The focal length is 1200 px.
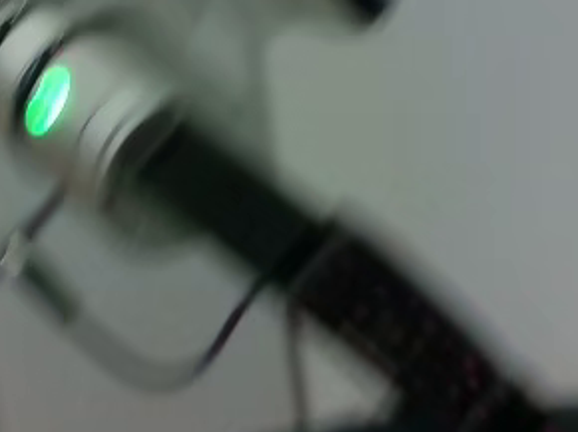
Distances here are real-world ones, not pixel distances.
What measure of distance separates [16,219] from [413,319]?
1.080 meters

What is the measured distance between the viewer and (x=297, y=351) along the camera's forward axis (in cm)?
146.4

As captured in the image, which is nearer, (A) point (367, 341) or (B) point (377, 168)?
(A) point (367, 341)

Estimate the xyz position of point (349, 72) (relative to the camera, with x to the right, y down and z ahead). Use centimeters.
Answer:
(5.4, -12.7, 106.8)

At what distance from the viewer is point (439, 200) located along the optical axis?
94.1 centimetres

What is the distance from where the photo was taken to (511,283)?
0.857 m

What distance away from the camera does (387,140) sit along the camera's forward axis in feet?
3.325

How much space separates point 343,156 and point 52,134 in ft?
2.531

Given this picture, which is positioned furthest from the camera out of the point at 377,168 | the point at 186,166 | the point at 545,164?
the point at 377,168

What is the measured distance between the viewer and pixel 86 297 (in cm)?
139.3

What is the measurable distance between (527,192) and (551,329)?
0.302ft

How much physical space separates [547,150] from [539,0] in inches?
3.72

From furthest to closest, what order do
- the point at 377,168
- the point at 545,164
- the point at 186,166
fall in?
the point at 377,168, the point at 545,164, the point at 186,166

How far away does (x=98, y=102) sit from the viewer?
0.354 metres

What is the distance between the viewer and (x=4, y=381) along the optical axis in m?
1.420

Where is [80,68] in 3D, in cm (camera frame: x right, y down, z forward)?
(-6.3, -4.5, 36.2)

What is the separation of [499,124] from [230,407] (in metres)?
0.732

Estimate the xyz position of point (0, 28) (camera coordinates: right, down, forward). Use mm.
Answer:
(-91, -59, 374)

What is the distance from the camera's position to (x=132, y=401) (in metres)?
1.443

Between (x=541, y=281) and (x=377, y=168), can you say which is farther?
(x=377, y=168)

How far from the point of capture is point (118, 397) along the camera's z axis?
4.724ft

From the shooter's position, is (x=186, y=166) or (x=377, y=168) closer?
(x=186, y=166)

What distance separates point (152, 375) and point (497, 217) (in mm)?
685
